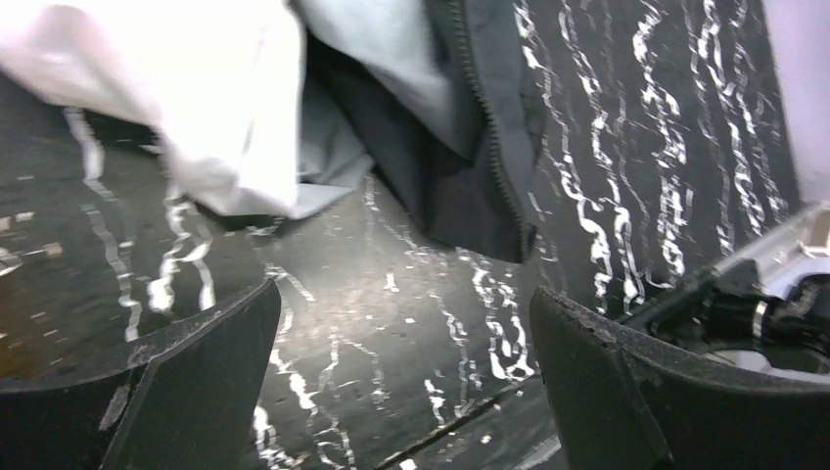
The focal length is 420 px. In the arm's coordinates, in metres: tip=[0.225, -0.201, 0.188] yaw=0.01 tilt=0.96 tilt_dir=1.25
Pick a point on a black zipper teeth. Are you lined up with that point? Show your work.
Black zipper teeth: pixel (499, 168)
Where the gripper would land, going straight down: (301, 265)
Error right in the picture: about 0.089 m
Error up in the picture: about 0.060 m
Picture right, in the arm's axes = (cos(yaw), sin(yaw)) = (cos(0.01), sin(0.01)) = (1.000, 0.010)
Picture up, in the arm's axes = (-sin(yaw), cos(yaw)) = (-0.010, 1.000)
Move = error right * picture right + error up * picture up = 0.089 * (1.000, 0.010) + 0.060 * (-0.010, 1.000) = (0.088, 0.061) m
Goal = tip + move = (0.225, -0.201) + (0.088, 0.061) = (0.313, -0.140) m
Distance to move = sqrt(0.088^2 + 0.061^2) = 0.107 m
Lined up (within 0.02 m)? 0.107 >= 0.02, so no
